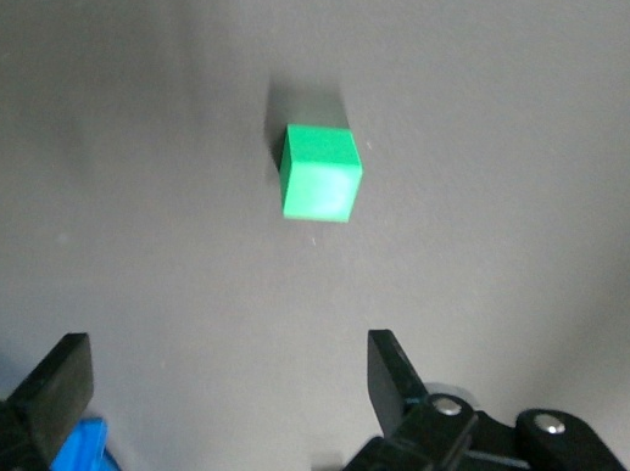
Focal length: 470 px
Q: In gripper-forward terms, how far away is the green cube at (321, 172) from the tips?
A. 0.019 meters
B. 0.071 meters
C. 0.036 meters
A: B. 0.071 meters
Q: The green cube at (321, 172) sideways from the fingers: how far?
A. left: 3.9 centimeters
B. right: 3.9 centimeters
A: B. right: 3.9 centimeters
